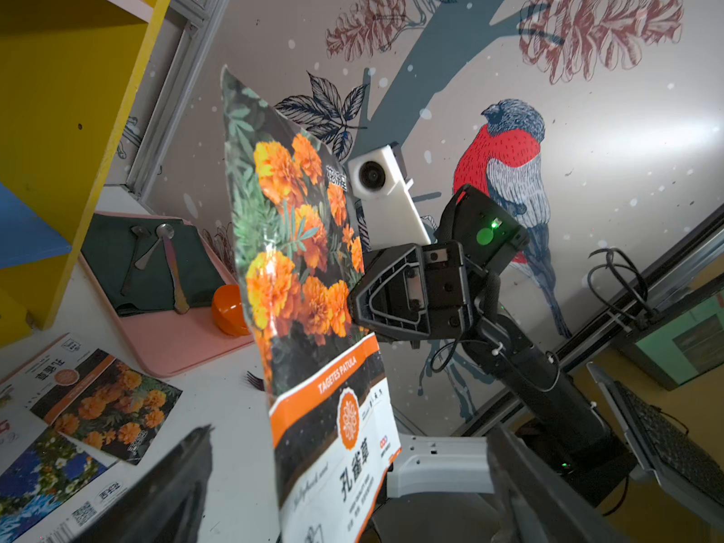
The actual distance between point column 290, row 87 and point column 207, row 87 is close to 212 mm.
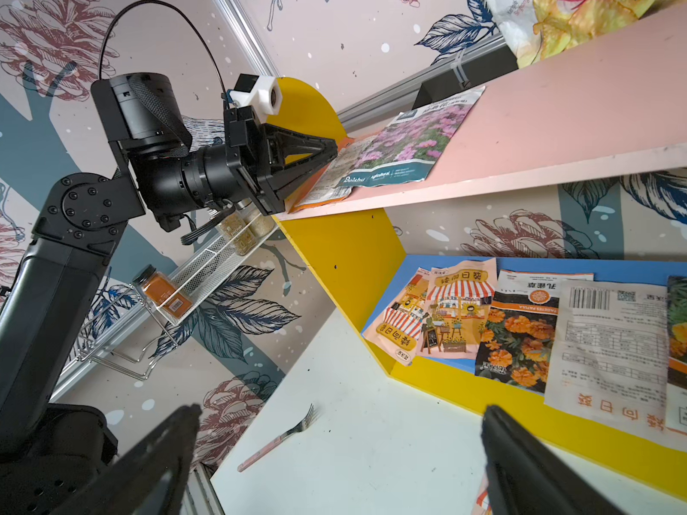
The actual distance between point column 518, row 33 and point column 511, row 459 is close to 438 mm.
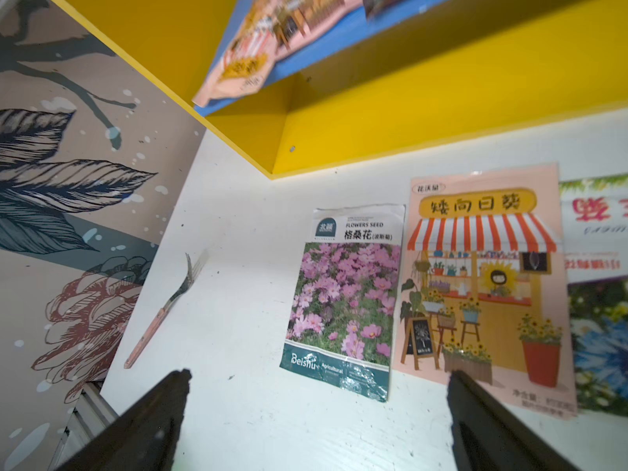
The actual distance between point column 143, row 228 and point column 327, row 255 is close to 478 mm.
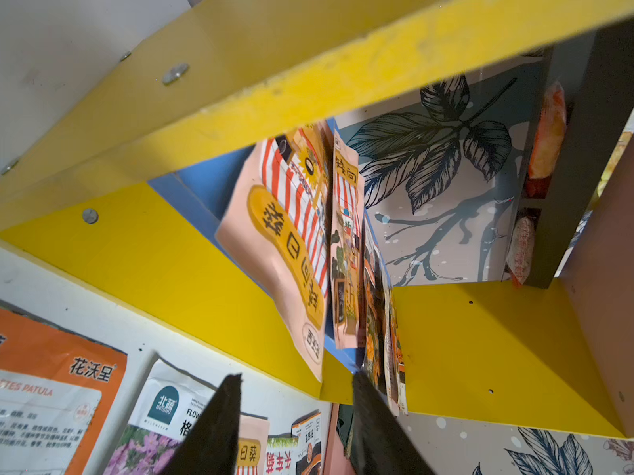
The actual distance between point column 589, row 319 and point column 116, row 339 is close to 550 mm.
